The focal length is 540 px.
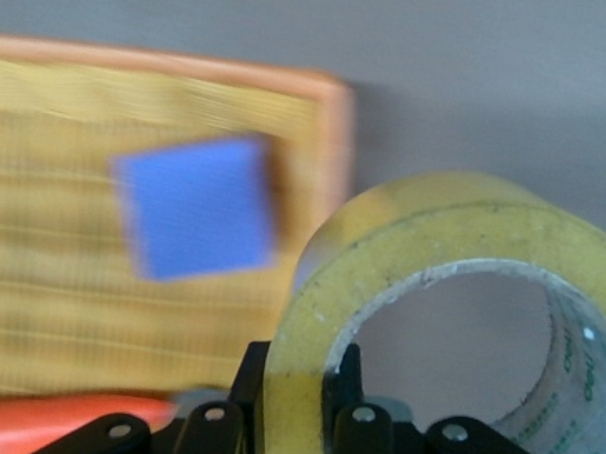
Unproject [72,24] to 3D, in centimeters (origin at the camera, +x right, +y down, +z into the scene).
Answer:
(-12.9, -11.4, 29.9)

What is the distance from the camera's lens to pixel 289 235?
0.921 feet

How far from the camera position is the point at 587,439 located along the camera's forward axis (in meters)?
0.147

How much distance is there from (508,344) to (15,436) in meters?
0.298

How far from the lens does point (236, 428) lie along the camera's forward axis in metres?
0.117

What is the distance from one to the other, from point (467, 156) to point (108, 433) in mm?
248

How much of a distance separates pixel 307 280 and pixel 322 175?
0.394 feet

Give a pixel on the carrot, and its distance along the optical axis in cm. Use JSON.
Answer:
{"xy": [29, 436], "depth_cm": 32.6}

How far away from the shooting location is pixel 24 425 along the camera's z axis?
0.326 meters

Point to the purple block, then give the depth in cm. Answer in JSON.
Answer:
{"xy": [196, 204], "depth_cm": 25.0}

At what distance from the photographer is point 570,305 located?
13.9 centimetres

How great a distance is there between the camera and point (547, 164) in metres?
0.304

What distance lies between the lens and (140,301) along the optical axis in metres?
0.329

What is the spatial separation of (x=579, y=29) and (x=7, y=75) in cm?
30.3

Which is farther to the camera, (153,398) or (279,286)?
(153,398)

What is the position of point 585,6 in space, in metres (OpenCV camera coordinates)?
(0.159, -0.124, 0.282)

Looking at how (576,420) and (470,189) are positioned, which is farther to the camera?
(576,420)

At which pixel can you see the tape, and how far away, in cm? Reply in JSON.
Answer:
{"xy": [483, 340], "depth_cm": 33.1}

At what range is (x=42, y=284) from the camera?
332mm
